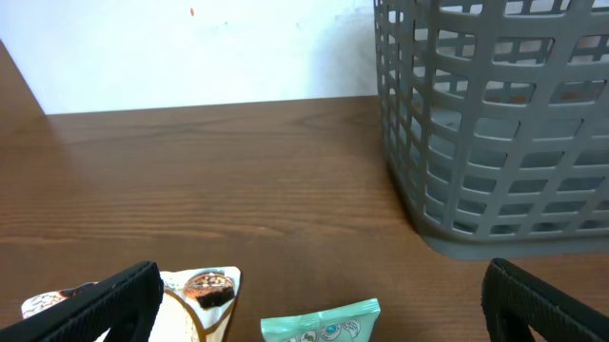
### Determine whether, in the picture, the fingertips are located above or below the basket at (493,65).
below

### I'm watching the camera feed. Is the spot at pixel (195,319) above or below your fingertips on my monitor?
below

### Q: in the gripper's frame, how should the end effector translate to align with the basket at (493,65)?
right by 9.8 centimetres / up by 5.2 centimetres

